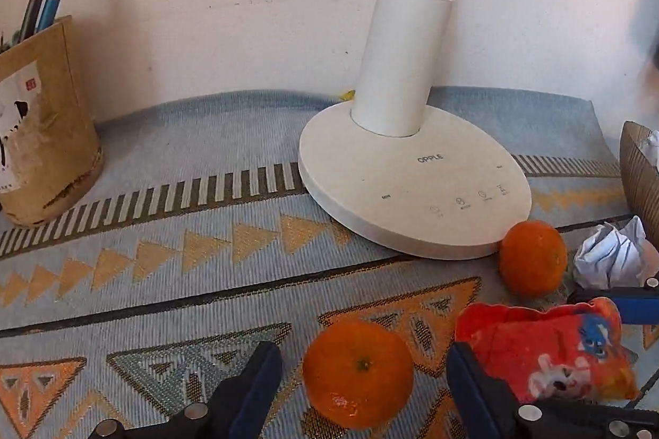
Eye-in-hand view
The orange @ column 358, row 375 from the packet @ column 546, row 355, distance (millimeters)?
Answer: Approximately 75mm
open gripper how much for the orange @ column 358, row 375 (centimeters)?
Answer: Approximately 3.8cm
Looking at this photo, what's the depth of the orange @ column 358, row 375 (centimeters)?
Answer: Approximately 9.7cm
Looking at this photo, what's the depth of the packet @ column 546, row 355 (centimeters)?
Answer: Approximately 11.1cm
